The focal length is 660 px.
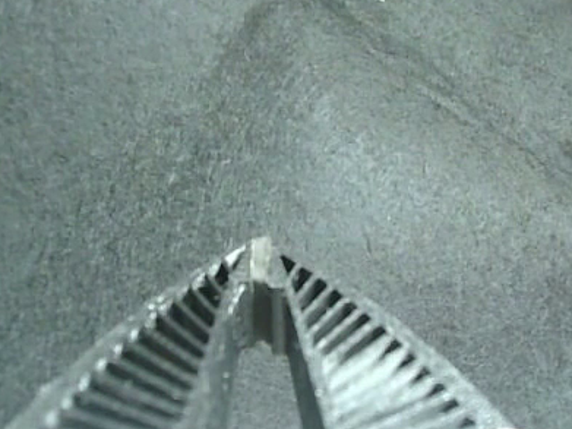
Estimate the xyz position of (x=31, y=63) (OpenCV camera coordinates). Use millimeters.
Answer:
(-63, -38, 168)

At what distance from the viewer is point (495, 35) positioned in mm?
200

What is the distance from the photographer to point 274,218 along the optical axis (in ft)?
0.559

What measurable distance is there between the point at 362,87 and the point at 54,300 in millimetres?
97

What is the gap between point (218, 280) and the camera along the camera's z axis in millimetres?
127

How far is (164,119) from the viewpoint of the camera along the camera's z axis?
6.75 inches

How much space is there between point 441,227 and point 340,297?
0.071 meters

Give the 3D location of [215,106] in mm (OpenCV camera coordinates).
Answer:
(-19, -29, 175)

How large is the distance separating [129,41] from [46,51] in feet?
0.067

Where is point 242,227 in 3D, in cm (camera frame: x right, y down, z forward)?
(-1.1, 0.3, 16.8)

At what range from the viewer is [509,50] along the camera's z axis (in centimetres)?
20.0

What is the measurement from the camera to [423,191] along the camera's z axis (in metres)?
0.181

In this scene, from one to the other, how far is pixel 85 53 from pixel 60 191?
37 millimetres

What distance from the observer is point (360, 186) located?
0.178 metres

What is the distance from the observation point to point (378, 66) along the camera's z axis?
7.43 inches

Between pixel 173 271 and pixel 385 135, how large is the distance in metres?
0.069

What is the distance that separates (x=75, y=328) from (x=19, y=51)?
70mm

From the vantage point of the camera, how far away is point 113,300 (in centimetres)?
15.7
